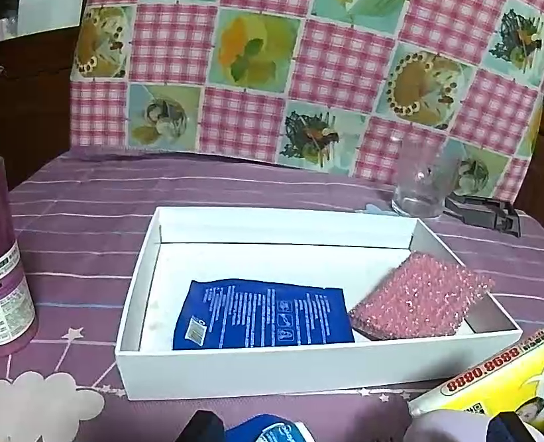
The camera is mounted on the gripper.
Prompt: Point to a white box. (Use N/A if it's out of view.)
Response: (279, 375)

Prompt: From this vantage point, how far off is the blue pouch seen at (263, 315)? Give it in inches. (Use N/A if it's out of view.)
Response: 11.4 in

Prompt: the surface at (462, 419) or the surface at (317, 16) nearer to camera
Response: The surface at (462, 419)

Prompt: Am I right that the surface at (344, 346) is closer to the camera than the surface at (84, 73), or not? (yes/no)
Response: Yes

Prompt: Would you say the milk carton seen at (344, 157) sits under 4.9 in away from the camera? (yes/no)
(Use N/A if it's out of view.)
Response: N/A

